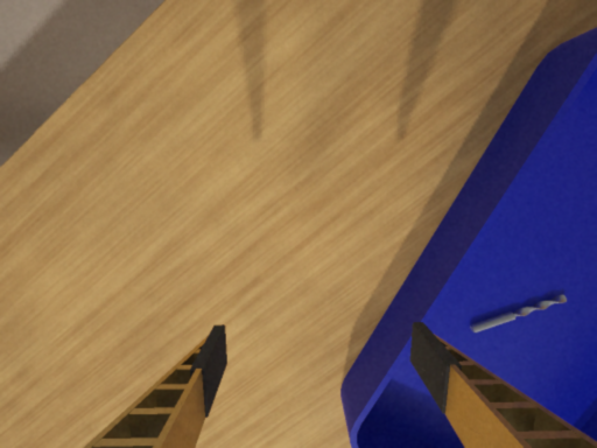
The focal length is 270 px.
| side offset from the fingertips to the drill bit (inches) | right: 5.6 |
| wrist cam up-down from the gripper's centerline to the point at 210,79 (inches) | up: 5.0 |
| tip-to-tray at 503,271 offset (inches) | right: 5.2, up: 0.3 and forward: 2.7 |
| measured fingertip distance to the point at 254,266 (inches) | 3.2 |
